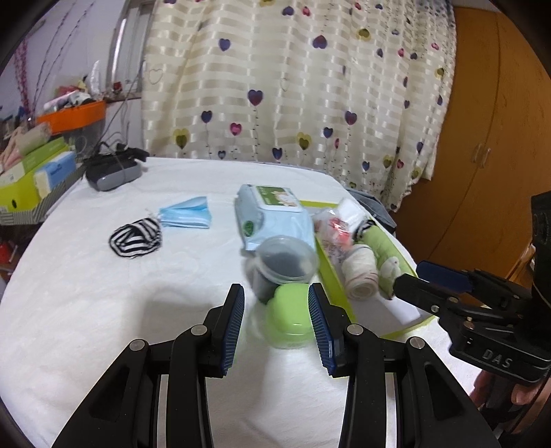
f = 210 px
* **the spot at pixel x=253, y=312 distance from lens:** 9.1 in.
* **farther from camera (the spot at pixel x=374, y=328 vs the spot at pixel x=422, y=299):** The spot at pixel x=374, y=328.
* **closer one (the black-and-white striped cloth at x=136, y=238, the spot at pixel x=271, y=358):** The spot at pixel x=271, y=358.
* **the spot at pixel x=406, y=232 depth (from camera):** 40.5 in.
